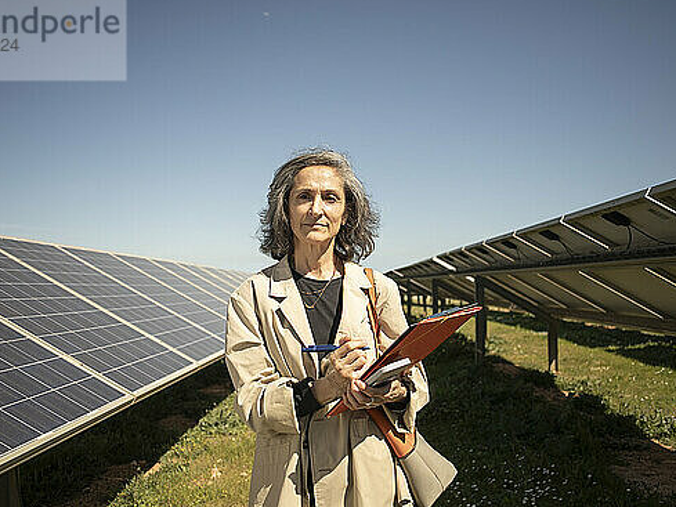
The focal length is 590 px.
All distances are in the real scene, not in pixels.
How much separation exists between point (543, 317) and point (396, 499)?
11.0m

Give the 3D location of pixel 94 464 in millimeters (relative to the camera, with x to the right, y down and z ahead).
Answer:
(-3057, 2658, 7352)

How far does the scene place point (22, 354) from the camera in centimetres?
494

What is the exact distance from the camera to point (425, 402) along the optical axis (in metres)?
2.40

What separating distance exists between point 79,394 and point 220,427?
458 centimetres

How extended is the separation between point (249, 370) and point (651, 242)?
5.47 metres

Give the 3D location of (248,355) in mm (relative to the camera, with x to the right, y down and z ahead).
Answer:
(-354, 403, 2312)

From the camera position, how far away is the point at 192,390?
11810 mm

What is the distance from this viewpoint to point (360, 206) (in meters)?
2.72

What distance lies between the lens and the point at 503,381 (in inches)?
429

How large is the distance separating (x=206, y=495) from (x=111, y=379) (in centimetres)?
185

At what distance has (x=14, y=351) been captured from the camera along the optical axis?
492 cm

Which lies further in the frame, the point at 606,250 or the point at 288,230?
the point at 606,250

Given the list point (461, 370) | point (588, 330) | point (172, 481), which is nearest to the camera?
point (172, 481)

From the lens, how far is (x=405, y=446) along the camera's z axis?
2.39 metres

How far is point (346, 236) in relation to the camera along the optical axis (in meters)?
2.77

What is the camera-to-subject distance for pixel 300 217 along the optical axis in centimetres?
248

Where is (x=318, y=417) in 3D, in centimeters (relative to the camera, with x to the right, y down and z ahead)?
(-8, 65, 233)

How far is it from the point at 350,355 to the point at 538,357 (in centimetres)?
1379

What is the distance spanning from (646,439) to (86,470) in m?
7.14

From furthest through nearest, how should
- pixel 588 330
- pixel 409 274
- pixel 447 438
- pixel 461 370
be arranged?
pixel 409 274
pixel 588 330
pixel 461 370
pixel 447 438

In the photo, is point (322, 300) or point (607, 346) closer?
point (322, 300)

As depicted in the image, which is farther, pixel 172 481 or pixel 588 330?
pixel 588 330
